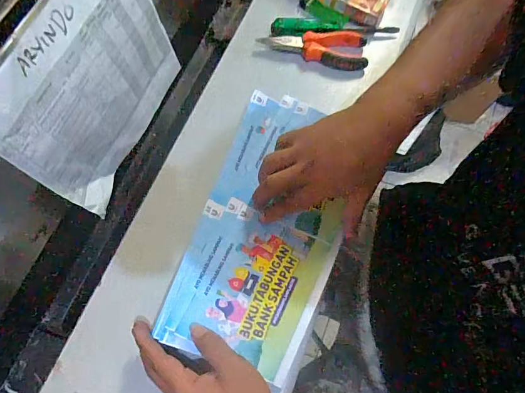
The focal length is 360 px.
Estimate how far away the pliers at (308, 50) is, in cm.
50.2
